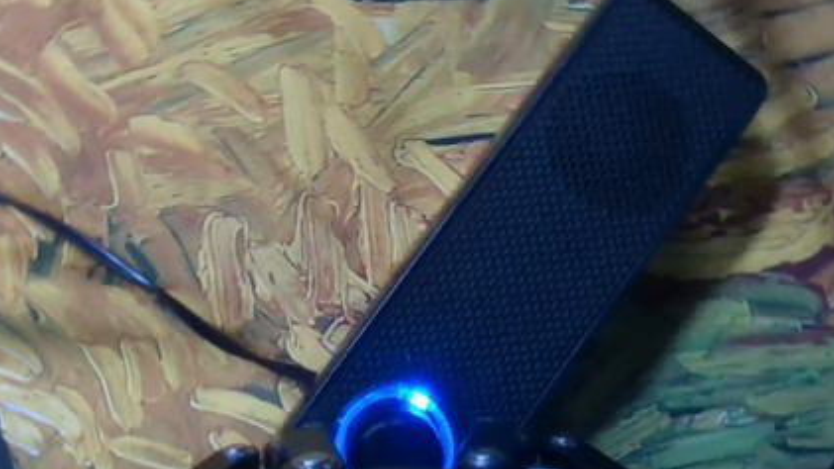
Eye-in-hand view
Query: Tell me if the speaker is wider than 20 mm. (Y/N)
Result: Y
